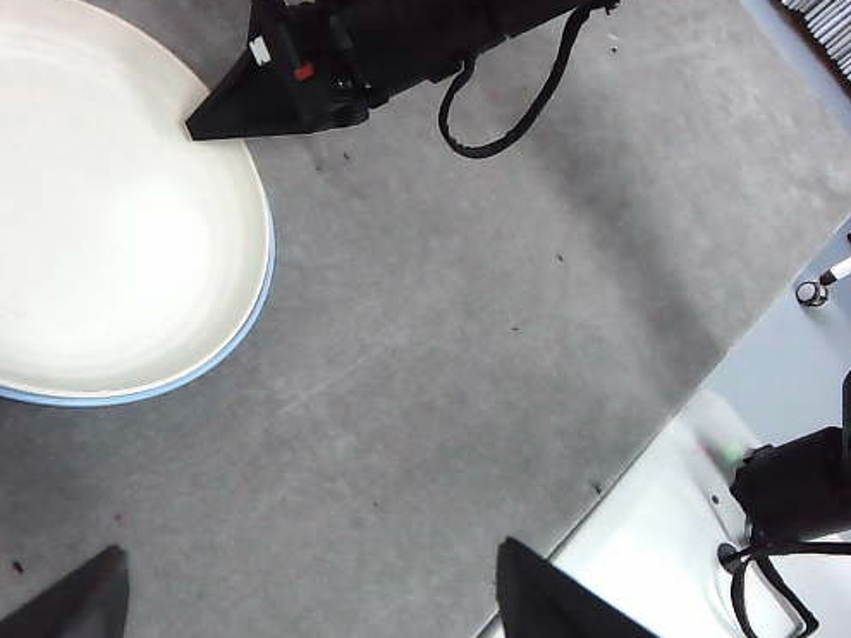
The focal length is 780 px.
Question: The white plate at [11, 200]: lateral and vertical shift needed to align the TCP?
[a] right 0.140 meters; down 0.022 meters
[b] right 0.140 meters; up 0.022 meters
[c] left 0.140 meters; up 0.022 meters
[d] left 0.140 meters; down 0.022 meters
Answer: [c] left 0.140 meters; up 0.022 meters

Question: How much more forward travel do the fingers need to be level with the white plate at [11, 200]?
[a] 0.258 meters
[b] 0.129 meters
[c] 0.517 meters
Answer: [a] 0.258 meters

